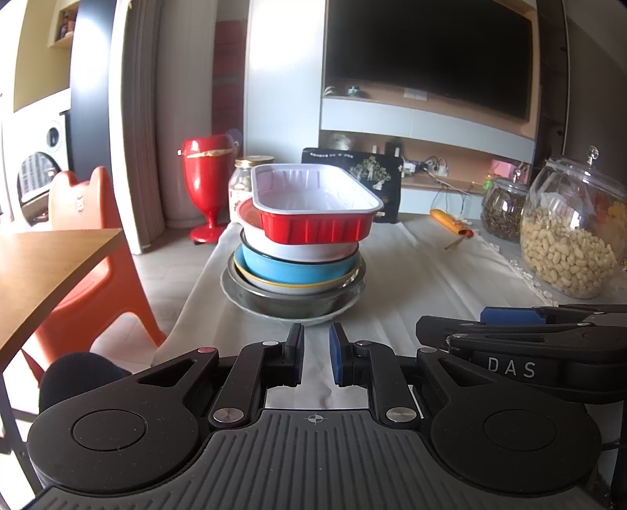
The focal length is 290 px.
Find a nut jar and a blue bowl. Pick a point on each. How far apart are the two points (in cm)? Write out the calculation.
Nut jar: at (553, 229), depth ≈ 42.5 cm
Blue bowl: at (264, 266), depth ≈ 30.4 cm
Difference across the image ≈ 51.9 cm
Depth difference = 42.5 - 30.4 = 12.1 cm
Total distance = √(difference across the image² + depth difference²) = √(51.9² + 12.1²) = 53.3 cm
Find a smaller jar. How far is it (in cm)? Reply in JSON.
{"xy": [504, 201], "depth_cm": 63.3}
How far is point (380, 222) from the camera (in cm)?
68.9
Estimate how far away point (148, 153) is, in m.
1.323
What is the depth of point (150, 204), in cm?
141.8
